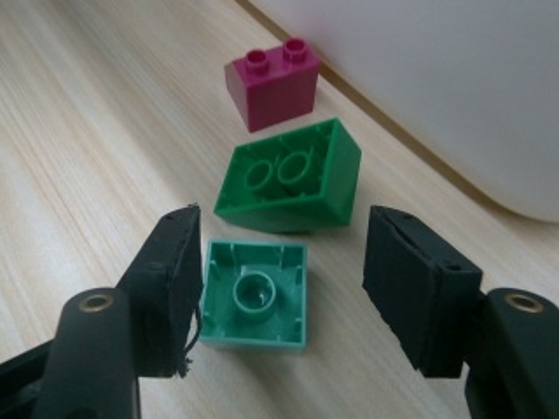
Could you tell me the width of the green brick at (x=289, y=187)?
50mm
